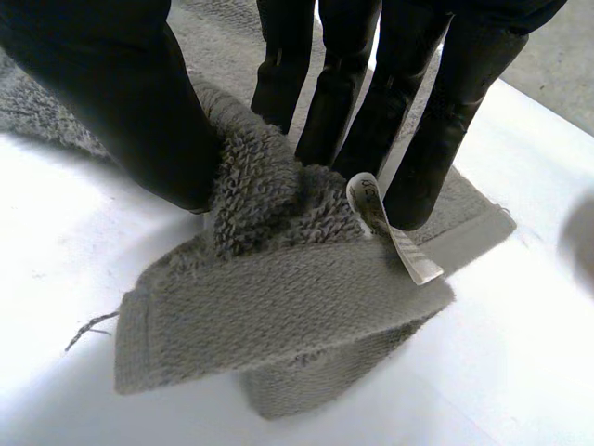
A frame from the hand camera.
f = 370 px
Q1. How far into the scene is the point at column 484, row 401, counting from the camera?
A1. about 14.5 centimetres

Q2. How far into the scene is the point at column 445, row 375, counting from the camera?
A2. about 14.7 centimetres

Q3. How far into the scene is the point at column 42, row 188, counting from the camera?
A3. about 13.7 centimetres

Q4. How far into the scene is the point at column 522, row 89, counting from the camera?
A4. about 53.2 centimetres

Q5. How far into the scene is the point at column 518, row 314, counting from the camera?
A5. about 18.7 centimetres

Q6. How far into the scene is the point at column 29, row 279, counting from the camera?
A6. about 11.4 centimetres

